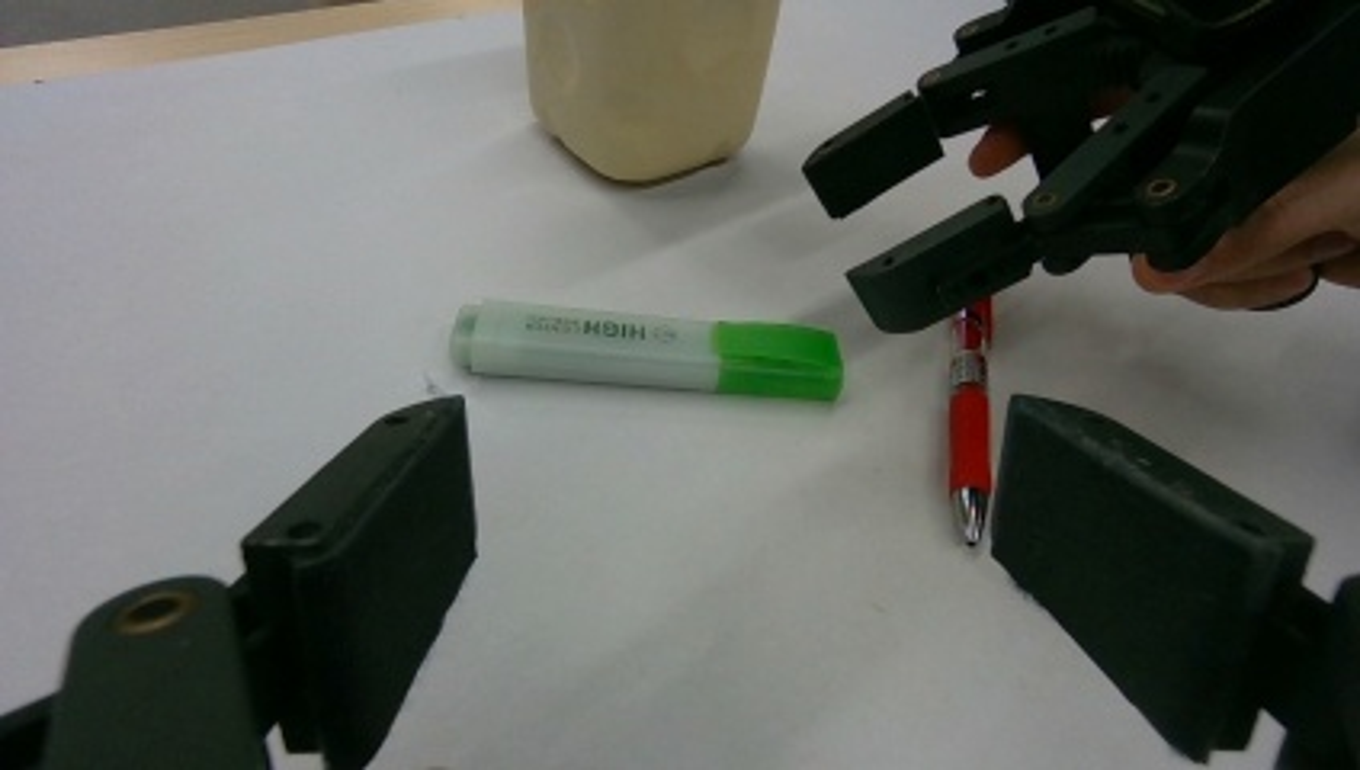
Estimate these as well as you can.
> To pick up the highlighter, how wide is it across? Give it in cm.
about 2.1 cm
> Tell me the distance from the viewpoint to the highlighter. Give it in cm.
about 21.0 cm
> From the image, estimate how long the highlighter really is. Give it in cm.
about 12.1 cm
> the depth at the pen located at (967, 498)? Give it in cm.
about 19.4 cm
